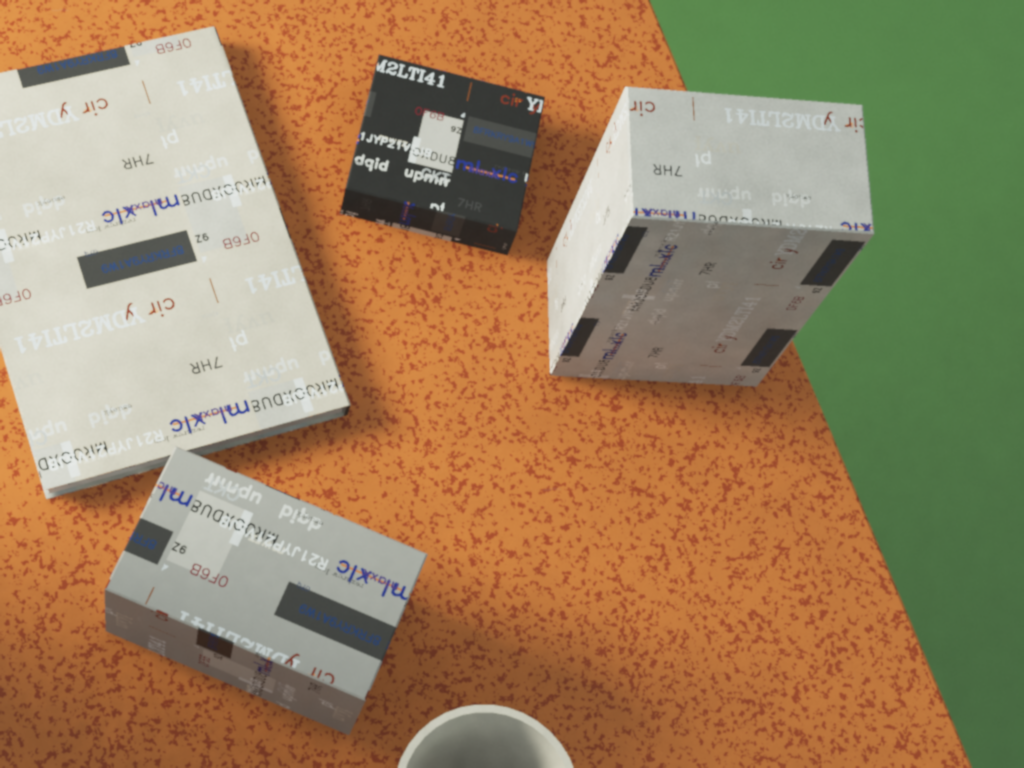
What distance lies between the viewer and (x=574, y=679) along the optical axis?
922 millimetres

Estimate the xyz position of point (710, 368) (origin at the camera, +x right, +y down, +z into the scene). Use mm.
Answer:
(95, -7, 970)

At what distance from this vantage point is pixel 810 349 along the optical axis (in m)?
1.915

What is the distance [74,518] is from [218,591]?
10.6 cm

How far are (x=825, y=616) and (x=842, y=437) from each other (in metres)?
0.947

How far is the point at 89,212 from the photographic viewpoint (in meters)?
0.951

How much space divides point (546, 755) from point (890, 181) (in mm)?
1297

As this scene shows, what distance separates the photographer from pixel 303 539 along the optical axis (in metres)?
0.853

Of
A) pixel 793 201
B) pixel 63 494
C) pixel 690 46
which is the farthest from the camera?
pixel 690 46

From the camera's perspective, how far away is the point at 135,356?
0.928 meters

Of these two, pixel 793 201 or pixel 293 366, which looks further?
pixel 293 366

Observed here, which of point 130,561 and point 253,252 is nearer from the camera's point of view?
point 130,561

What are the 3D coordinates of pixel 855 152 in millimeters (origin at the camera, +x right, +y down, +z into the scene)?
(144, -97, 850)

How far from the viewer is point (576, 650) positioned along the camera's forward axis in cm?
92.7

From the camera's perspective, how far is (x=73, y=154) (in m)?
0.961

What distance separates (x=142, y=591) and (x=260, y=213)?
216 millimetres

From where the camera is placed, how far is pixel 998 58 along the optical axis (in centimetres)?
207.9
